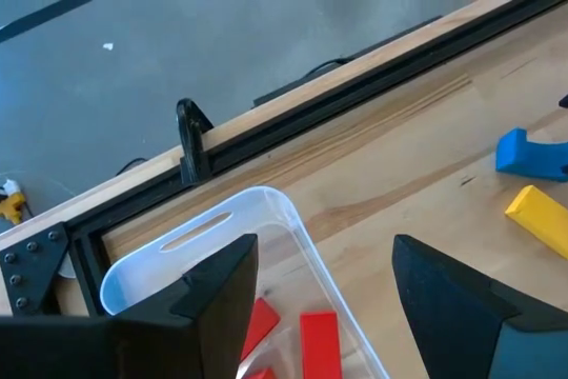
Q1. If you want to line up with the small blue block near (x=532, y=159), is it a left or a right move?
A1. right

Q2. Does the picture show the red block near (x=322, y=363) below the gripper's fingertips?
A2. yes

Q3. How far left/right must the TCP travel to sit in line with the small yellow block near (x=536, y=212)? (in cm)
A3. right: 18.4 cm

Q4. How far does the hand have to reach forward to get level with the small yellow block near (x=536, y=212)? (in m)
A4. approx. 0.159 m

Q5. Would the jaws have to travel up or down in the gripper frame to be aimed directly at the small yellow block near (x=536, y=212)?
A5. down

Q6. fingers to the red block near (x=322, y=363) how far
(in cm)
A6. approx. 18.5 cm

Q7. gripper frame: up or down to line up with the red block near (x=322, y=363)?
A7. down

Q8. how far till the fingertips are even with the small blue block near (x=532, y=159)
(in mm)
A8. approx. 185 mm

